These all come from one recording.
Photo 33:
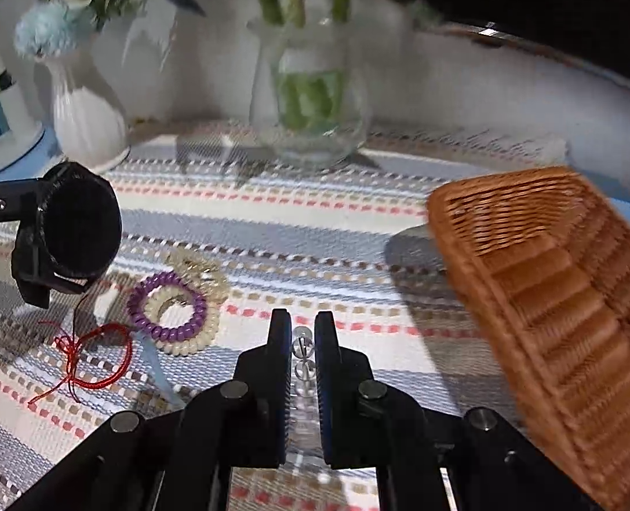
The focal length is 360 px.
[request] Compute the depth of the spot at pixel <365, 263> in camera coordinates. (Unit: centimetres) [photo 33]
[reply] 28.4 cm
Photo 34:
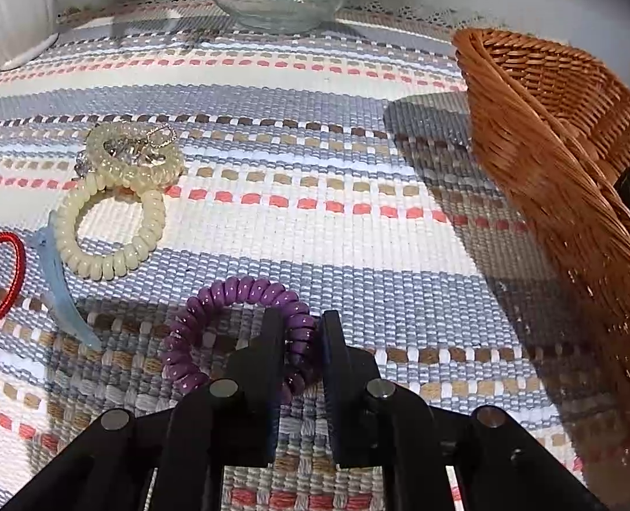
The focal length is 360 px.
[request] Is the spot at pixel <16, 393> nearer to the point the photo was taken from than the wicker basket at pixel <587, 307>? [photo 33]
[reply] yes
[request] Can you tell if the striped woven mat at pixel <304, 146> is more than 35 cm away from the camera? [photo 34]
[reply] no
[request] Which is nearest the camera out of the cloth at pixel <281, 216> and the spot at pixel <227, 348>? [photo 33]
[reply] the spot at pixel <227, 348>
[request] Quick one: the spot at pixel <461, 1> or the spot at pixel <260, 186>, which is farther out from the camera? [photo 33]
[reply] the spot at pixel <260, 186>
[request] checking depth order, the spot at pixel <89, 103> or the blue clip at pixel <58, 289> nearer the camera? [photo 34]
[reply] the blue clip at pixel <58, 289>
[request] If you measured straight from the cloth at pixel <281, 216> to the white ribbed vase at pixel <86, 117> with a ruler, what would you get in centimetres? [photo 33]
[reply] 25.4 cm
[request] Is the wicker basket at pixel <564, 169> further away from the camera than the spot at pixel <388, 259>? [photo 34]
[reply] no
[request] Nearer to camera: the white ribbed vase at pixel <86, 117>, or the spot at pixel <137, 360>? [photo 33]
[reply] the spot at pixel <137, 360>
